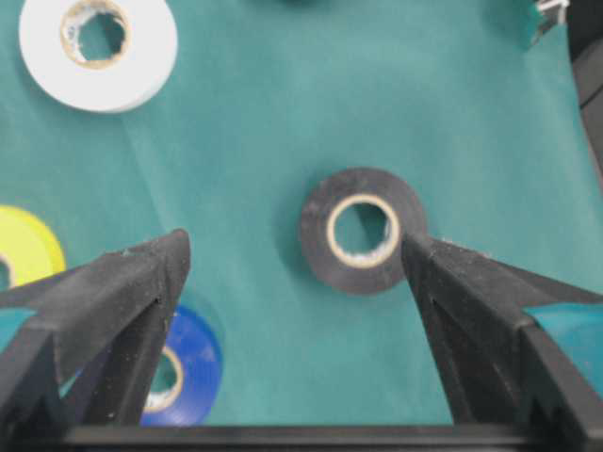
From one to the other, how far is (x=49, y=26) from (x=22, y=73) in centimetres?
3.5

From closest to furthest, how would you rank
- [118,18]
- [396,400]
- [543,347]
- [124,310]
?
[543,347] → [124,310] → [118,18] → [396,400]

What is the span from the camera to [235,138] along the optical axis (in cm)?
32.6

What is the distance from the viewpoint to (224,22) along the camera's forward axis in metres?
0.322

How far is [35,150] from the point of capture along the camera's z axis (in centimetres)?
32.6

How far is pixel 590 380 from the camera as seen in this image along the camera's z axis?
0.086m

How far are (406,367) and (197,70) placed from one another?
0.655 ft

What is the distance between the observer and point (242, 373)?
333 millimetres

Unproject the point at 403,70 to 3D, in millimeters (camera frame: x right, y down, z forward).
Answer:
(60, -82, 324)

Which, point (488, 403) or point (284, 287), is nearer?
point (488, 403)

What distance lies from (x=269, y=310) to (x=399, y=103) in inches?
5.26

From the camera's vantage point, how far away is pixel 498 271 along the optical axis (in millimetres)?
122

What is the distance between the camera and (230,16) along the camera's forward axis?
0.322 meters

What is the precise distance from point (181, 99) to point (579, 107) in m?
0.220

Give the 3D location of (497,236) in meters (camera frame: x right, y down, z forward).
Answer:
(0.112, 0.009, 0.330)

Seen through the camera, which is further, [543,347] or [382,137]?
[382,137]

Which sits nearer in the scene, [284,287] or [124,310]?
[124,310]

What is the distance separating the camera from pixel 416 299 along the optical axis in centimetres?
16.2

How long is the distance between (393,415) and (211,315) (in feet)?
0.380

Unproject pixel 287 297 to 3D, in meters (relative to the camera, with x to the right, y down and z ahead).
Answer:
(-0.003, 0.042, 0.331)

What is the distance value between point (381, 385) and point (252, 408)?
0.238 feet

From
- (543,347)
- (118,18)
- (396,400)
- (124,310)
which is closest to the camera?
(543,347)

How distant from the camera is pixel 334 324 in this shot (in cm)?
33.2
